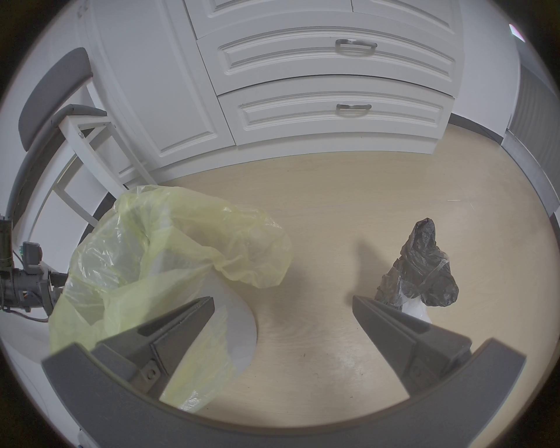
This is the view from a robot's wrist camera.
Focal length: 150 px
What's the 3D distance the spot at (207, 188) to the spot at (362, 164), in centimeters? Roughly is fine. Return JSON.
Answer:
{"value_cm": 55}
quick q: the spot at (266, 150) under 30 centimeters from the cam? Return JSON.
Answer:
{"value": false}
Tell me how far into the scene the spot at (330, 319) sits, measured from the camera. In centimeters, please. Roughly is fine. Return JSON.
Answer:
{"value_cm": 23}
